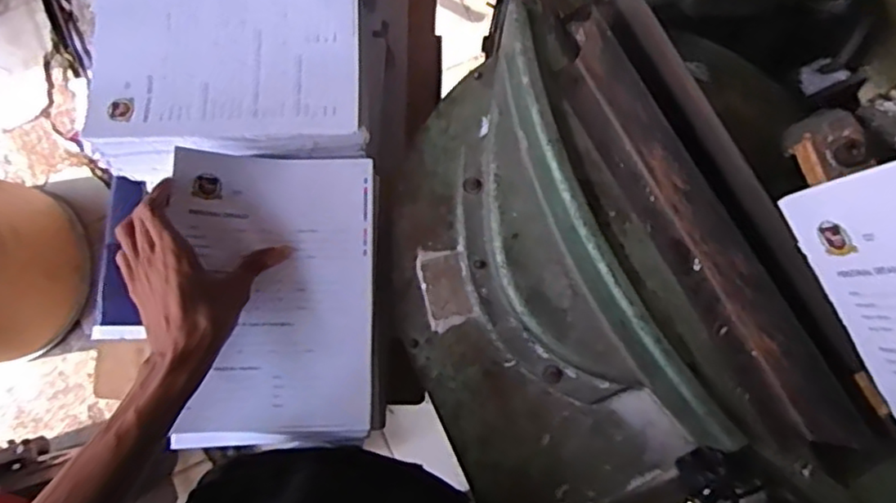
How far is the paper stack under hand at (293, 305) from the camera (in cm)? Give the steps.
Endpoints: (271, 159), (271, 443)
Physical span ≈ 25.5 cm
Span in pixels = 443 - 159 = 284 px
Focal length ≈ 640 px
Depth = focal length * physical span / span in pixels = 640 * 25.5 / 284 = 57.5 cm
